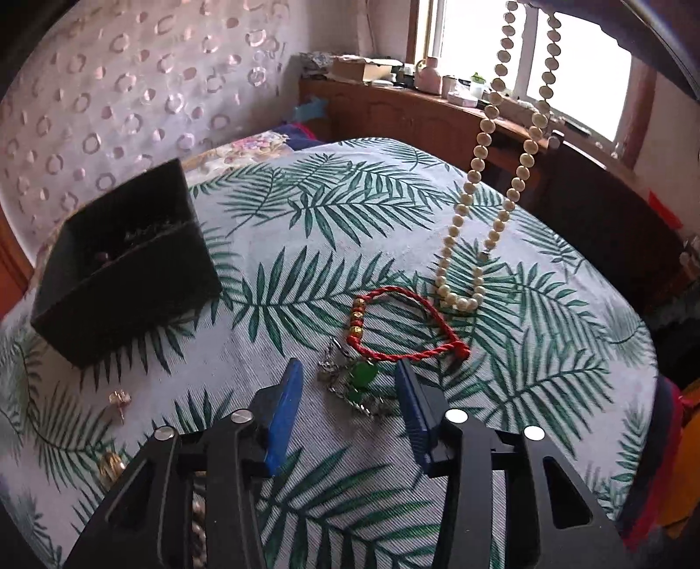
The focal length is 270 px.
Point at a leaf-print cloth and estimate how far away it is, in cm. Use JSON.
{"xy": [307, 230], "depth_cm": 19.9}
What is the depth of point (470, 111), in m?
0.906
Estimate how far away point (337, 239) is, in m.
0.192
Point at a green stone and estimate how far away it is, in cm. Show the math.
Pixel: (363, 372)
Opposite edges: (354, 387), (370, 362)
Size in pixels = √((370 − 354)² + (387 − 362)²) = 30 px
True size ≈ 1.4 cm
Distance = focal length × true size / size in pixels = 270 × 1.4 / 30 = 12.6 cm
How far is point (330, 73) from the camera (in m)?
1.353
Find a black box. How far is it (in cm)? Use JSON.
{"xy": [156, 279], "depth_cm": 11.8}
